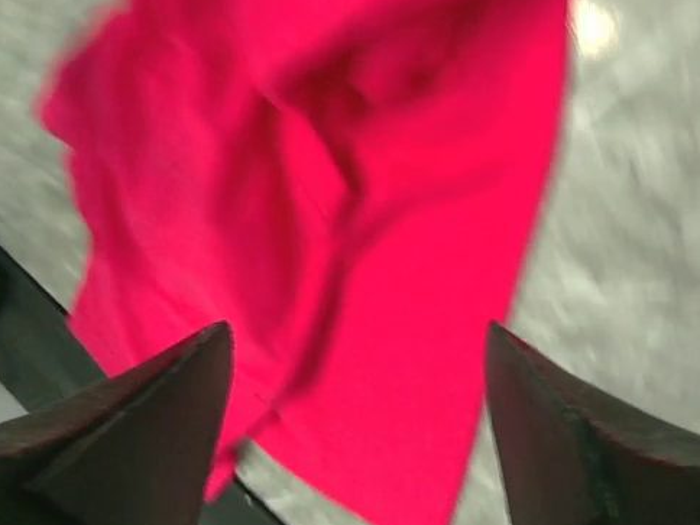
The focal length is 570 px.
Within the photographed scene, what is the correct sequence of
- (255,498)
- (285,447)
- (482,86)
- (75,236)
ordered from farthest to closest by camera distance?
(75,236), (255,498), (285,447), (482,86)

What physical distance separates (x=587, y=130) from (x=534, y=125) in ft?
0.077

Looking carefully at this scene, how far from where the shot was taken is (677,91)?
224 mm

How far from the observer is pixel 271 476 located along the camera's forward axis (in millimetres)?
382

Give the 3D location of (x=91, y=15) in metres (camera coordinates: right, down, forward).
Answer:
(-0.178, -0.171, 0.398)

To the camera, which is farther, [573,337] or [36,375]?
[36,375]

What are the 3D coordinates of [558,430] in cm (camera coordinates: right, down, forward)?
(3.2, 2.5, 8.4)

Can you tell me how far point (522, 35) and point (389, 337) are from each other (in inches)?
6.48

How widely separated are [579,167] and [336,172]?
4.67 inches

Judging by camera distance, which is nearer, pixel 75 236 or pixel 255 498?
pixel 255 498

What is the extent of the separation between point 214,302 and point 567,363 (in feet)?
0.626

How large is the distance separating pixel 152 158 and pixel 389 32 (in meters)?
0.154

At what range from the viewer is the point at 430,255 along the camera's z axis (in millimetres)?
292

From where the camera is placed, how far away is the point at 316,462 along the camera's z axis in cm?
35.5

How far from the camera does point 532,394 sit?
99 mm

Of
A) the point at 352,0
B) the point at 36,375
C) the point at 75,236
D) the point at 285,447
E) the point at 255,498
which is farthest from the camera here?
the point at 36,375

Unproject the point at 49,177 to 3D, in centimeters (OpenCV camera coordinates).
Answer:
(-23.5, -6.7, 45.4)

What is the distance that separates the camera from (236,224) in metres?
0.305

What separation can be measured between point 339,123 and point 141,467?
0.740 ft

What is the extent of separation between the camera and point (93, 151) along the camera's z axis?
37.4cm

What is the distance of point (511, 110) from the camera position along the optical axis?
0.257 metres

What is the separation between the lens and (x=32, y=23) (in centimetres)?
43.2

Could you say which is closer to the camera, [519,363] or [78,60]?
[519,363]
